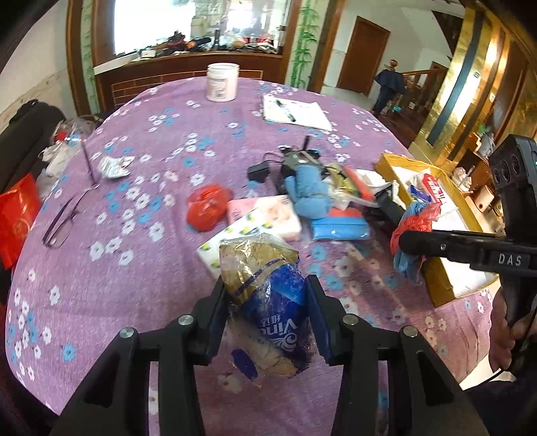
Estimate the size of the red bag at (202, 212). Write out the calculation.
Physical span ≈ 5.8 cm
Edges: (194, 228), (217, 184)
Apparent span = √((217 - 194)² + (228 - 184)²) = 50 px
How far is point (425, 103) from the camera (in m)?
2.16
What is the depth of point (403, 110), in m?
2.53
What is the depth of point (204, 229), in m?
0.23
